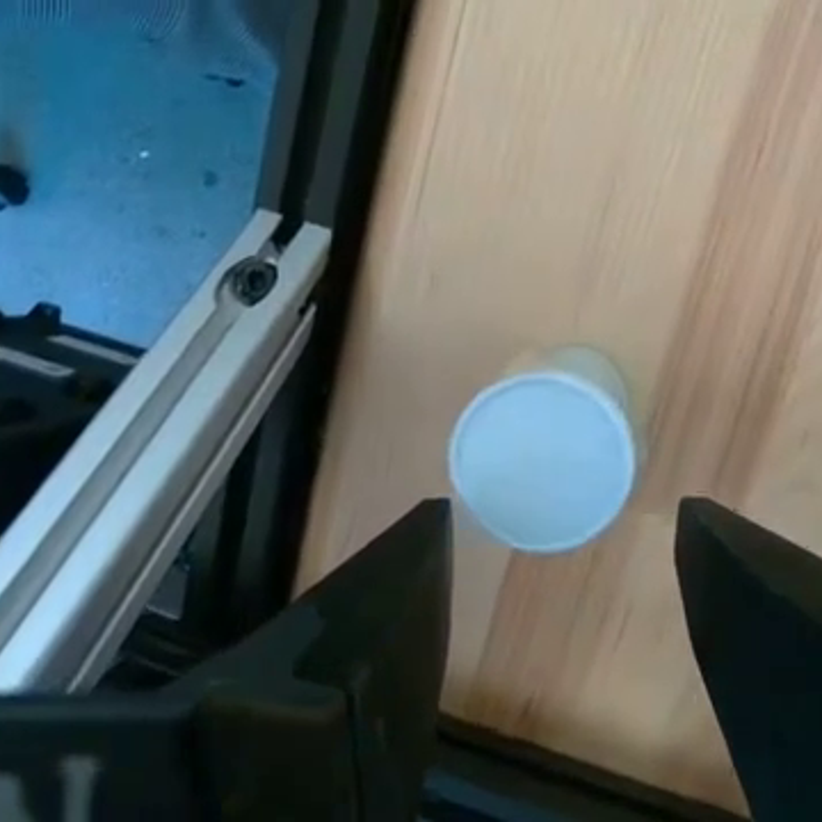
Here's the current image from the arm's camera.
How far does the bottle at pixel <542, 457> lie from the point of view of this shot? 10.4 centimeters
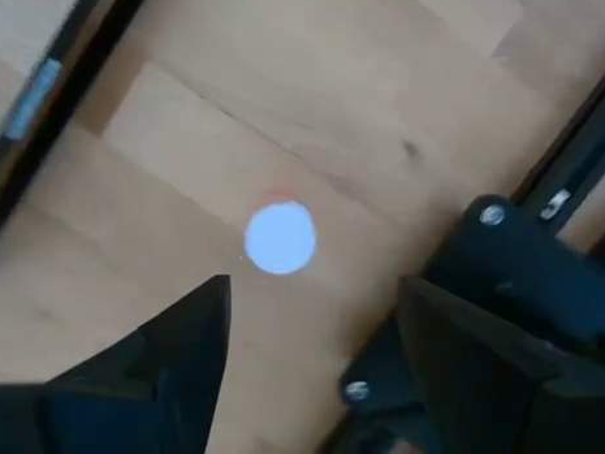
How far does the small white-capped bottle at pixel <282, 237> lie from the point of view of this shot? 15.9 centimeters
